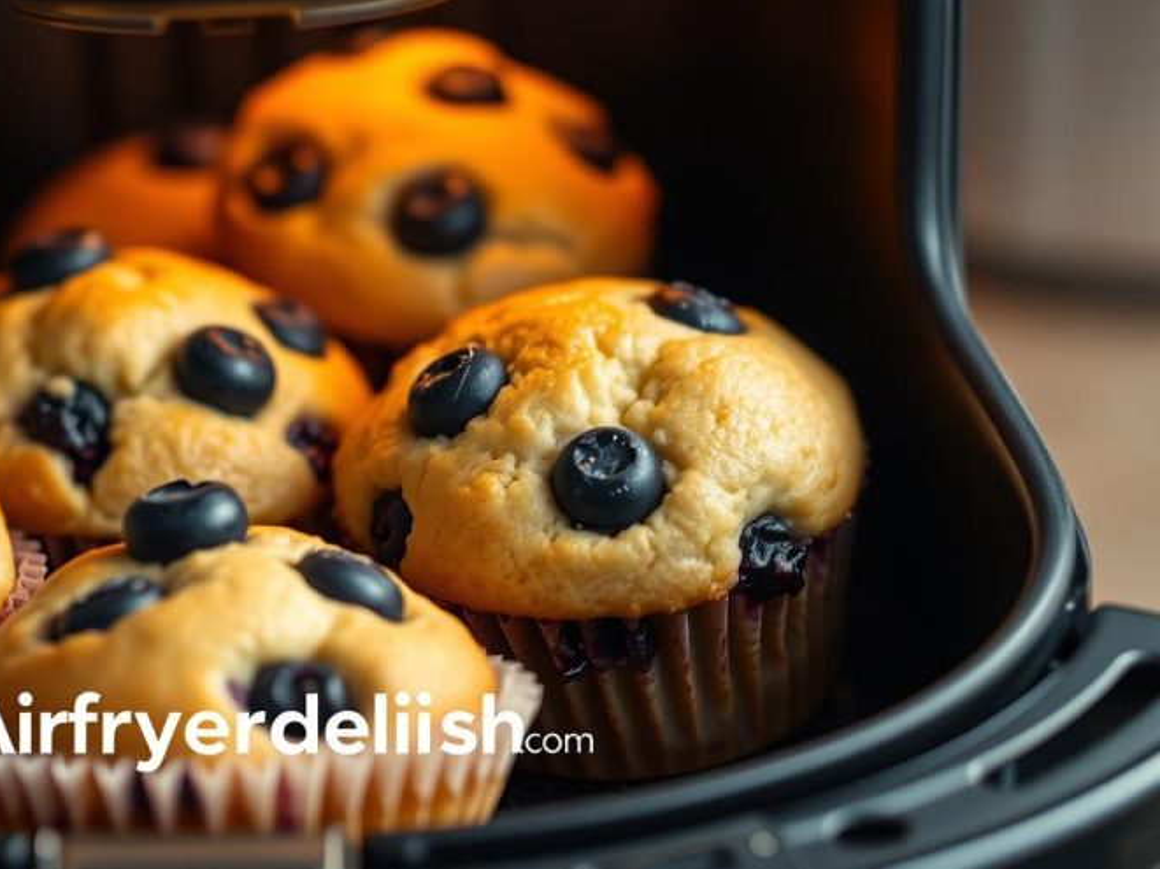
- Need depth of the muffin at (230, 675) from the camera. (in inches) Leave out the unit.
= 15
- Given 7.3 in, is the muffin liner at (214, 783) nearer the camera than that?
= No.
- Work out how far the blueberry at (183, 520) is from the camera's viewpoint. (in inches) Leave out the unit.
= 16
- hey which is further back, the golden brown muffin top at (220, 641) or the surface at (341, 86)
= surface at (341, 86)
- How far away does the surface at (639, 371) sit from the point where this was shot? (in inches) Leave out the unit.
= 17
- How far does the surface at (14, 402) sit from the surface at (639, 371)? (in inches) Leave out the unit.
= 3
